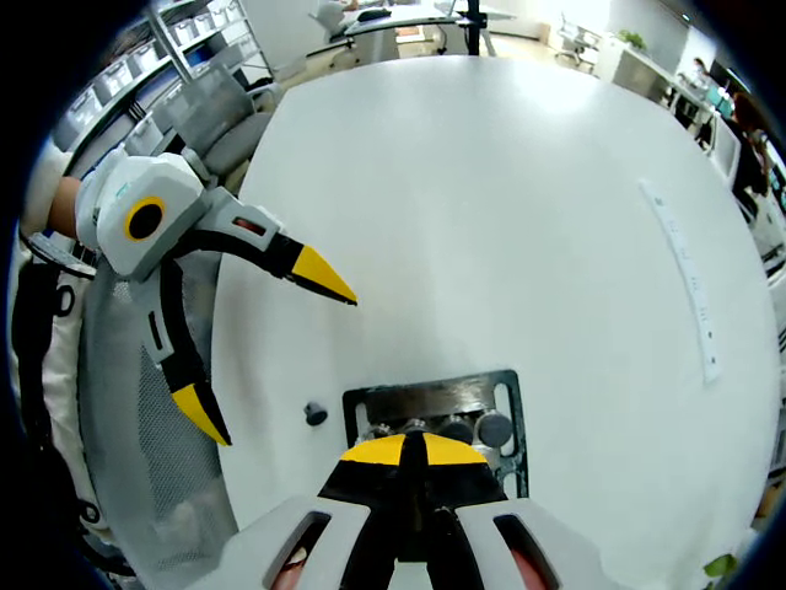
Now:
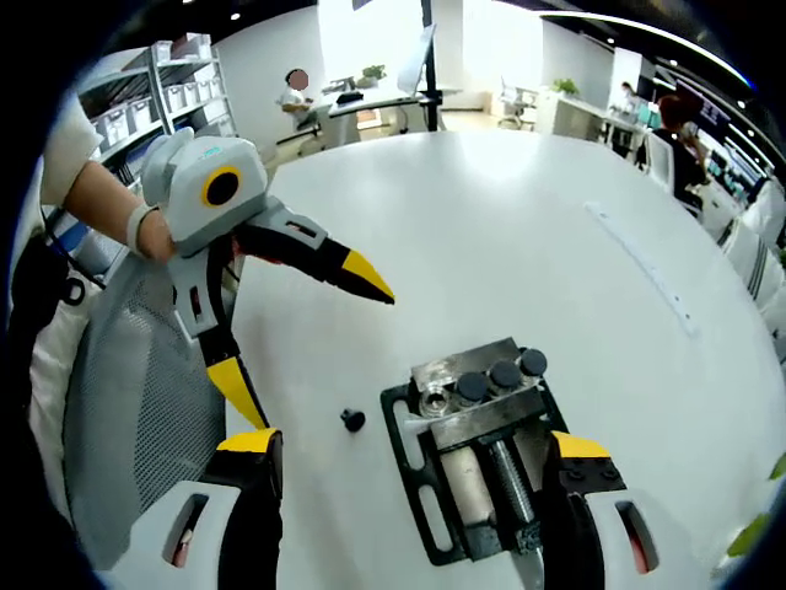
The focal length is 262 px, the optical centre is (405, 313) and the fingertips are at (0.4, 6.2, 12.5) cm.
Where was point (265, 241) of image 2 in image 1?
[217, 242]
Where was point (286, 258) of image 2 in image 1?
[242, 255]
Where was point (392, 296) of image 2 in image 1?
[353, 299]
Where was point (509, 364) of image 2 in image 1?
[465, 426]
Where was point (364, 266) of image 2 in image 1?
[319, 266]
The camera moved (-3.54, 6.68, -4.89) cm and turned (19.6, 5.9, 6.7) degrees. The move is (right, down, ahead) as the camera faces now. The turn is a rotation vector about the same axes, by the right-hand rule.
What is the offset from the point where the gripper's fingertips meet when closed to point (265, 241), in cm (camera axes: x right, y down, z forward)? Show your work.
Match in image 1: (217, 242)
Lens distortion: noticeable, but triangulation still works here
Without the rotation = (217, 242) rotated by (-19.6, -5.9, -6.7) degrees = (175, 357)
Disparity in y = 357 − 241 = 116 px
Pixels from centre = 357 − 313 = 44 px
Depth = (focal length × move down − pixels from centre × move ahead) / disparity = (262 × 6.68 − 44 × (-4.89)) / 116 = (1750.16 − (-215.16)) / 116 = 1965.32 / 116 = 16.9 cm
Right of the camera ≈ -10.3 cm
Down from the camera ≈ -5.3 cm
From the fingertips = (right, down, depth) − fingertips = (-10.3, -5.3, 16.9) − (0.4, 6.2, 12.5) = (-10.7, -11.5, 4.4) cm
Would the fingertips close on that exact spot? no
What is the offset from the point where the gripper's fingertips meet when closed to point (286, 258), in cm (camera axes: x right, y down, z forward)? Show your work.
Match in image 1: (242, 255)
Lens distortion: noticeable, but triangulation still works here
Without the rotation = (242, 255) rotated by (-19.6, -5.9, -6.7) degrees = (202, 367)
Disparity in y = 367 − 258 = 109 px
Pixels from centre = 367 − 313 = 54 px
Depth = (focal length × move down − pixels from centre × move ahead) / disparity = (262 × 6.68 − 54 × (-4.89)) / 109 = (1750.16 − (-264.06)) / 109 = 2014.22 / 109 = 18.5 cm
Right of the camera ≈ -9.1 cm
Down from the camera ≈ -4.2 cm
From the fingertips = (right, down, depth) − fingertips = (-9.1, -4.2, 18.5) − (0.4, 6.2, 12.5) = (-9.5, -10.4, 6.0) cm
Would the fingertips close on that exact spot? no
